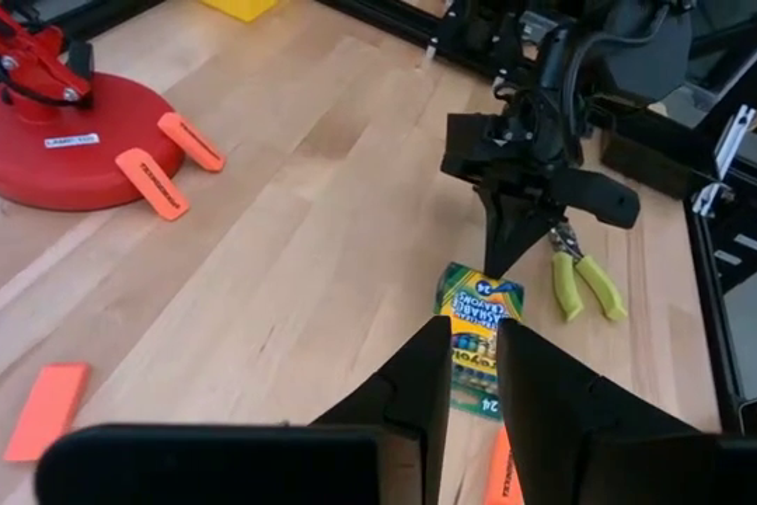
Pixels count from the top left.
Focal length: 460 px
Input: Which way, left or right, would I slide the gripper in a photo edit to move it toward the orange eraser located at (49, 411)?
Output: left
Input: To get the orange eraser more centred, should the arm rotate the camera a bit left?
Output: yes
